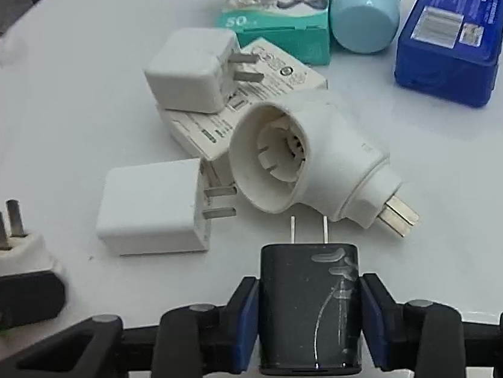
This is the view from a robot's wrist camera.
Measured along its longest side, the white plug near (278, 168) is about 2.8 inches.
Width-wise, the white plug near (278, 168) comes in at 1.9 inches.
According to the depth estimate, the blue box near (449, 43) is 9.2 inches from the camera.
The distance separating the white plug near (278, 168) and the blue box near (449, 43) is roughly 4.7 inches.
